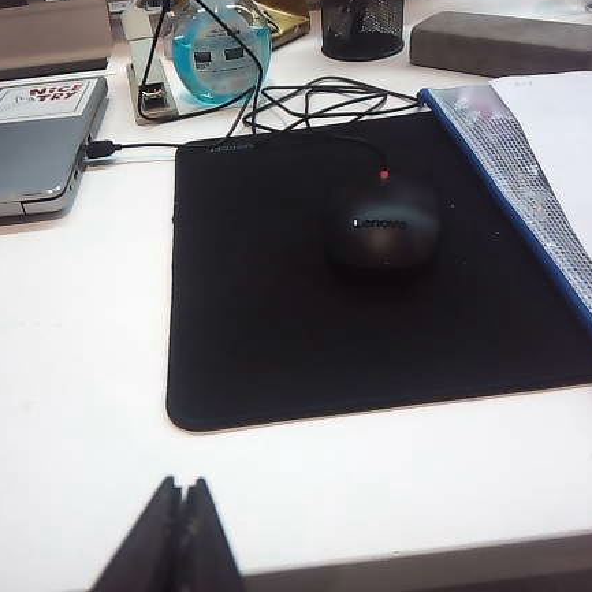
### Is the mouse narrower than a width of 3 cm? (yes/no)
no

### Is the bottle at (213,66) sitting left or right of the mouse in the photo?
left

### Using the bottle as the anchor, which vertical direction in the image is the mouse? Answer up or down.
down

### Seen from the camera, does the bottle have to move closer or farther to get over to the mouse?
closer

